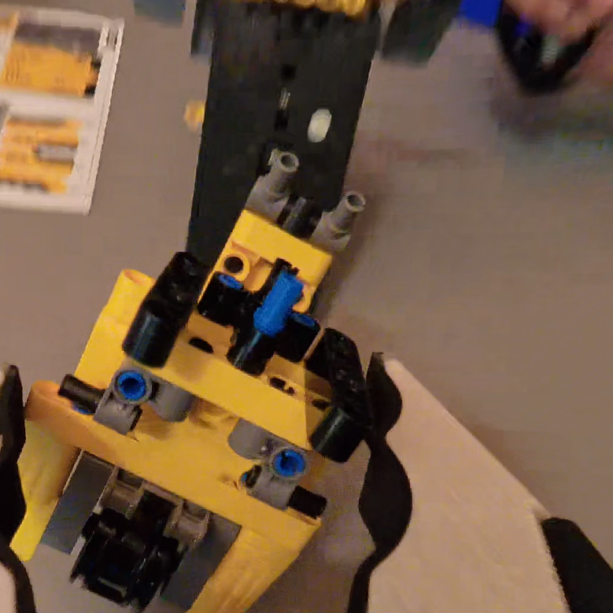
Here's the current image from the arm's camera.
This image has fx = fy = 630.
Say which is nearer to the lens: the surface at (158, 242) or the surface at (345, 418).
the surface at (345, 418)
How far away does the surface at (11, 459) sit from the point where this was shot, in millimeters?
~93 millimetres
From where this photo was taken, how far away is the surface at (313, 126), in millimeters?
~253 millimetres
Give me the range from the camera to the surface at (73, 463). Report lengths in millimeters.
~128 millimetres
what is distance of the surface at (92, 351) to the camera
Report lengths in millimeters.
~127 millimetres
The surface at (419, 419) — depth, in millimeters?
~115 millimetres
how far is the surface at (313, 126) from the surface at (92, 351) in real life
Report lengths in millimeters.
~152 millimetres
